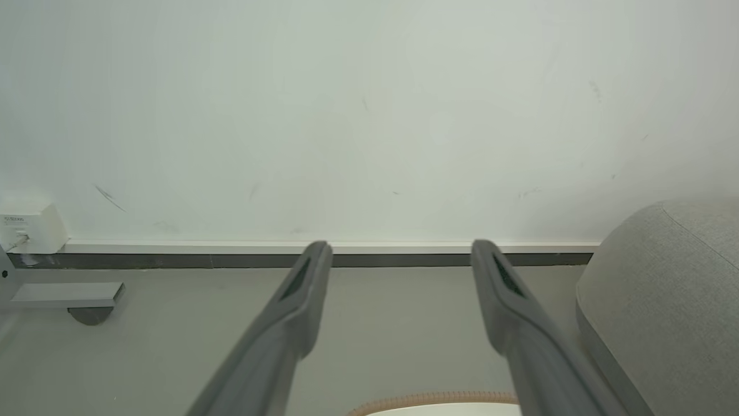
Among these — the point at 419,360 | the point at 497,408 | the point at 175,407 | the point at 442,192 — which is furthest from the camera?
the point at 442,192

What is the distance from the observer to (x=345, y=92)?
2.007 ft

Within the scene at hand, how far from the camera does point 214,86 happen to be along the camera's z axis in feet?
1.948

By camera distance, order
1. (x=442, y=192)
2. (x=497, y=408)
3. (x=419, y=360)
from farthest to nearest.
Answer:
(x=442, y=192)
(x=419, y=360)
(x=497, y=408)

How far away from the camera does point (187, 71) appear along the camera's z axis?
57.9 centimetres

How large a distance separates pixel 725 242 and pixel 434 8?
0.529 meters

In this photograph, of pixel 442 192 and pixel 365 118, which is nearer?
pixel 365 118

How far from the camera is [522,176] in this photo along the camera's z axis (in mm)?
724

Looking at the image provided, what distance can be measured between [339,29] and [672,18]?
58.0 centimetres

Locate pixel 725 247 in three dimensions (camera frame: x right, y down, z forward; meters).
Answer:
(0.461, 0.050, 0.405)

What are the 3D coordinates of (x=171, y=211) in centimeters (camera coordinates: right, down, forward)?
(-38.9, 0.7, 71.0)

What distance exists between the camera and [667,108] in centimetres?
66.1

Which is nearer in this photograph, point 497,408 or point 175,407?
point 497,408

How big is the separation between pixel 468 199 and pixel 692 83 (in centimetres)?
49.0

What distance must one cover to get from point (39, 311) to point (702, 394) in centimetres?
107.3

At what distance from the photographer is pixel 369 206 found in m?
0.737

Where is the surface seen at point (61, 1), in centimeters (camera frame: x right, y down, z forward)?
(-44.4, -29.9, 51.7)

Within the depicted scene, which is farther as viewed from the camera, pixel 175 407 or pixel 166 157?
pixel 166 157

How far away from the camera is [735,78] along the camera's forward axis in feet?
2.073

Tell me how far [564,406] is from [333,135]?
624 mm

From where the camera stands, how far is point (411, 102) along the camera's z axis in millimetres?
627

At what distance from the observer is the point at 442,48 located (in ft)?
1.913

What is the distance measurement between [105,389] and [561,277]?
94.0cm
